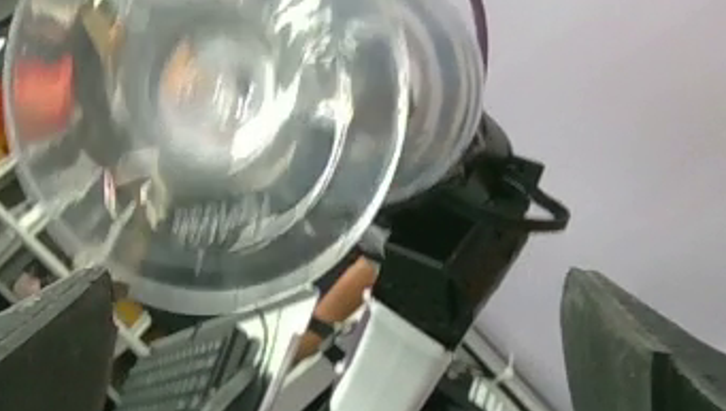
- is point <614, 175> behind point <675, 339> depth-wise
- yes
- What's the camera depth reading for point <50, 339>? A rough figure will do. Tell me briefly.
- 119 millimetres.
- Distance of point <641, 52> from the lens? A rough figure will do. Tell me briefly.
- Roughly 720 millimetres.
